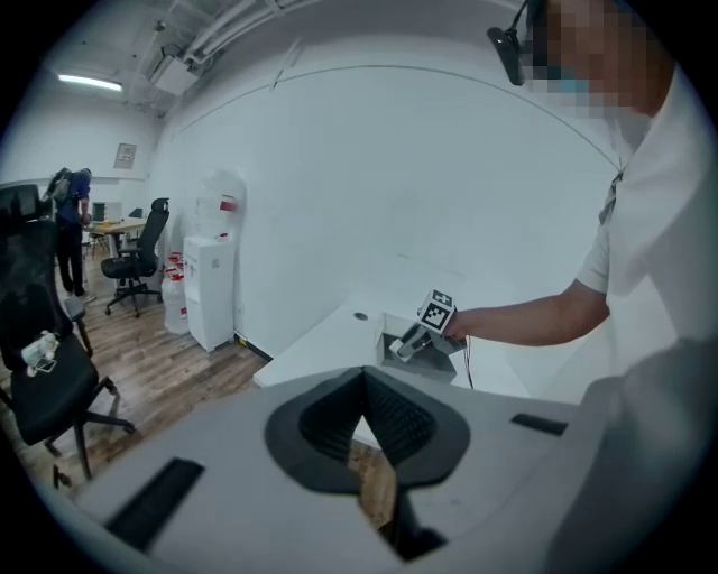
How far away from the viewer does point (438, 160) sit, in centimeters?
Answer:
Its depth is about 61.4 centimeters.
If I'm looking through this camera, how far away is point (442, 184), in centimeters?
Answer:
63.2 centimeters from the camera.
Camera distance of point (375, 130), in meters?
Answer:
About 0.653 meters from the camera.
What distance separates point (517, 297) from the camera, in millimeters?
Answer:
The depth is 620 millimeters.
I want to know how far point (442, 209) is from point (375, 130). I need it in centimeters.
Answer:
Somewhere around 51.2 centimeters.
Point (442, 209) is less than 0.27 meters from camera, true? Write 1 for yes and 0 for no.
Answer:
0
